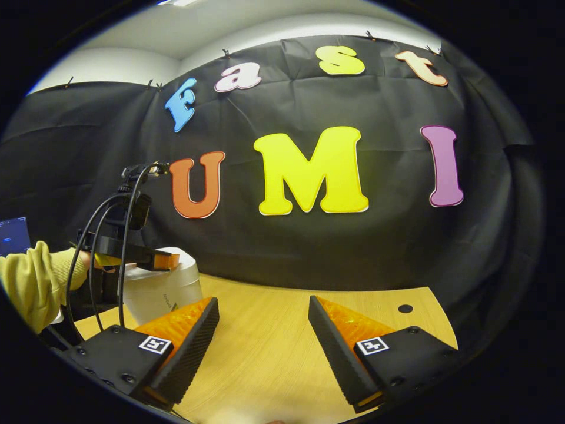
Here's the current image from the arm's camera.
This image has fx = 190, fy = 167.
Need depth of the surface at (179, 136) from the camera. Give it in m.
I'd say 0.785 m.
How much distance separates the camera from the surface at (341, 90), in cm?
51.2 cm from the camera.
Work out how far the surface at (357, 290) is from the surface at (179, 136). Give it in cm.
My estimate is 112.4 cm.
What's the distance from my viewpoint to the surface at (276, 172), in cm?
The depth is 61.8 cm.
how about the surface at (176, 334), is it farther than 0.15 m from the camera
no
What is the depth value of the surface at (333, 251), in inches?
23.2 in or so.
